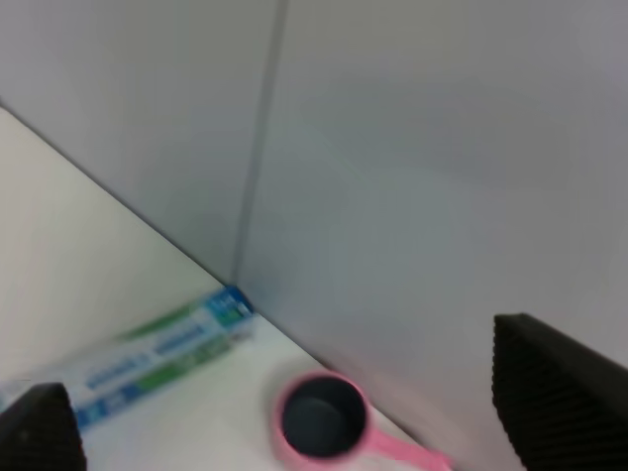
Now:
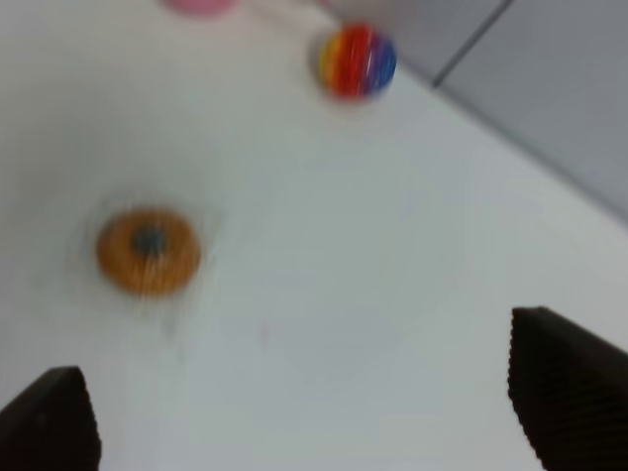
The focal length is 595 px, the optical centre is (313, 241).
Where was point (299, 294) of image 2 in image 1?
out of view
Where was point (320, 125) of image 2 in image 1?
out of view
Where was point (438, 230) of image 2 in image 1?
out of view
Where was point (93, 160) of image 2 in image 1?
out of view
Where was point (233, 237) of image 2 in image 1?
out of view
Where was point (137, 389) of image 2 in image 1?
out of view
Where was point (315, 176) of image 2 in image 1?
out of view
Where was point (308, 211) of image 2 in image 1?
out of view
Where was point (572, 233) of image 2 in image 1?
out of view
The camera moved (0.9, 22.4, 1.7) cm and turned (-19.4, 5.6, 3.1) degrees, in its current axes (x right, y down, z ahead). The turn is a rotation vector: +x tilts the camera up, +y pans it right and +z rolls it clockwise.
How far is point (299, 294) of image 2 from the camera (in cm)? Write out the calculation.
Same point in image 1: out of view, so can't triangulate
Depth by eye ≈ 45.6 cm
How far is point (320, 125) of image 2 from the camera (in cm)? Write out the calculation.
Same point in image 1: out of view, so can't triangulate
Depth by eye ≈ 52.5 cm
